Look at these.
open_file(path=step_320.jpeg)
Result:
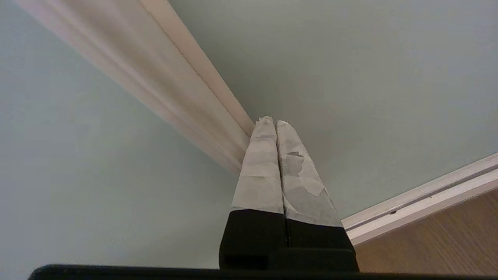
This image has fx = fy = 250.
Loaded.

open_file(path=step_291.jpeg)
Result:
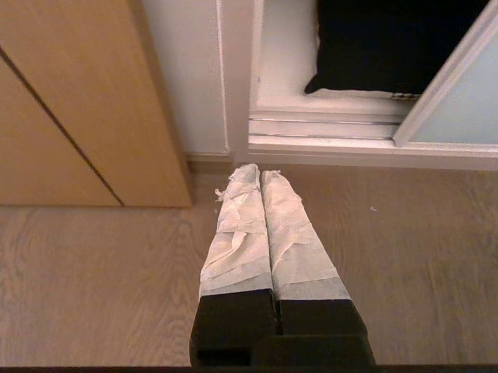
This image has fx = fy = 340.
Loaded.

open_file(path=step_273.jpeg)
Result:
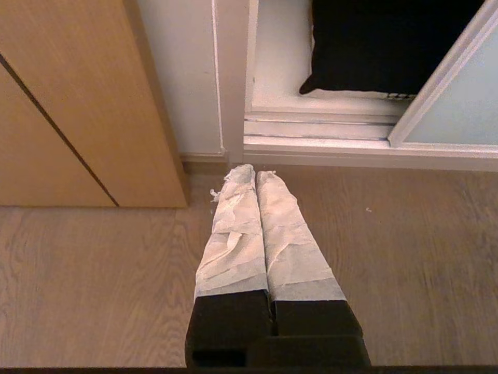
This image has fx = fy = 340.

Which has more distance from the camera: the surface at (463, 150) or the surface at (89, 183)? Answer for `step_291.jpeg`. Looks like the surface at (463, 150).
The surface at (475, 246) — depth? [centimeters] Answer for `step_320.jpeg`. Estimated at 55.7 centimeters.
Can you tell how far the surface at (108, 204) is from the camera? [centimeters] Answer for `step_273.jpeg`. It's about 70.2 centimeters away.
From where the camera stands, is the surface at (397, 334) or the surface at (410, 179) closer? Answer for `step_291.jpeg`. I'd say the surface at (397, 334).
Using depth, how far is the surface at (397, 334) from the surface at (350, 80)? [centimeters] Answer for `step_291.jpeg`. It's about 52.5 centimeters.
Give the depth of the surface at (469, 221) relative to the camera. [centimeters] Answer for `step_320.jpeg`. Depth: 58.2 centimeters.
